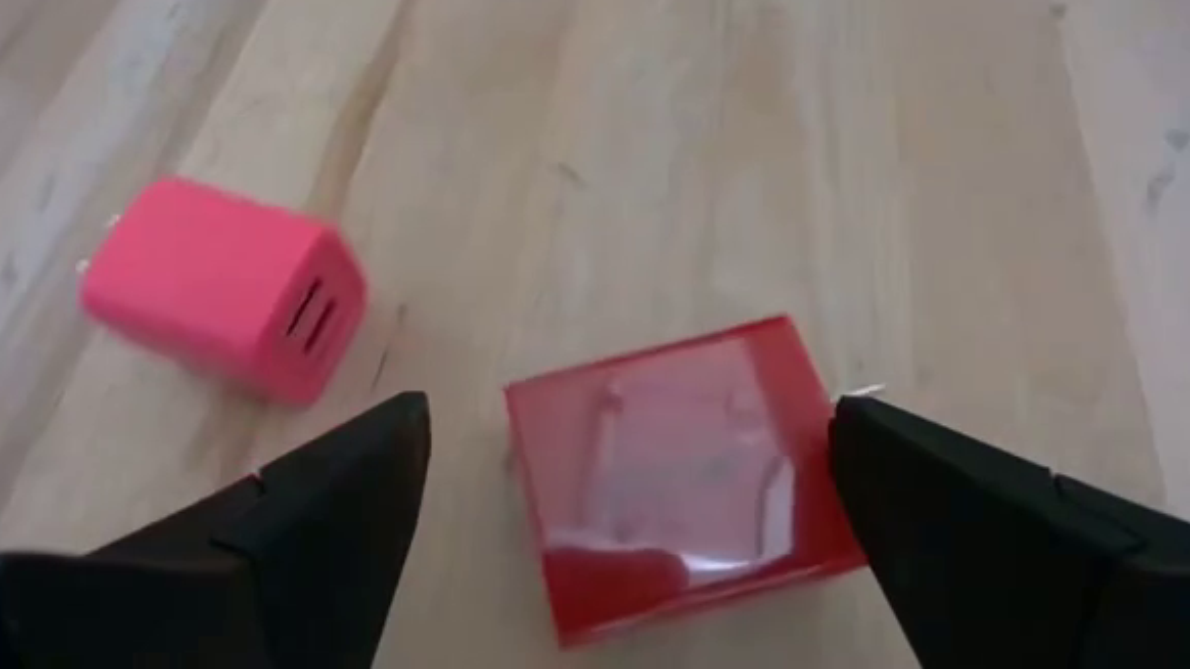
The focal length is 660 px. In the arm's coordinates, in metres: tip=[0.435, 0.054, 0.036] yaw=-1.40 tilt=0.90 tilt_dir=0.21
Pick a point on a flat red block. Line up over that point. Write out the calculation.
Flat red block: pixel (681, 475)
Spot straight below the gripper: (624, 421)
Offset right in the picture ≈ 0.009 m
Offset up in the picture ≈ -0.010 m
Picture right, in the arm's axes = (cos(yaw), sin(yaw)) = (cos(-1.40), sin(-1.40)) = (0.170, -0.985)
Picture up, in the arm's axes = (-sin(yaw), cos(yaw)) = (0.985, 0.170)
Move = offset right × picture right + offset up × picture up = 0.009 × (0.170, -0.985) + (-0.010) × (0.985, 0.170) = (-0.008, -0.011) m
New position = tip + move = (0.435, 0.054) + (-0.008, -0.011) = (0.427, 0.043) m
Distance to move = √((-0.008)² + (-0.011)²) = 0.014 m
Lined up already (within 0.02 m)? 0.014 < 0.02, so yes
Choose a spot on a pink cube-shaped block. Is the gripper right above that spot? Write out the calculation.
Pink cube-shaped block: pixel (221, 291)
Spot straight below the gripper: (624, 421)
Offset right in the picture ≈ -0.070 m
Offset up in the picture ≈ 0.021 m
Picture right, in the arm's axes = (cos(yaw), sin(yaw)) = (cos(-1.40), sin(-1.40)) = (0.170, -0.985)
Picture up, in the arm's axes = (-sin(yaw), cos(yaw)) = (0.985, 0.170)
Move = offset right × picture right + offset up × picture up = -0.070 × (0.170, -0.985) + 0.021 × (0.985, 0.170) = (0.009, 0.073) m
New position = tip + move = (0.435, 0.054) + (0.009, 0.073) = (0.444, 0.127) m
Distance to move = √(0.009² + 0.073²) = 0.074 m
Lined up (within 0.02 m)? 0.074 ≥ 0.02, so no
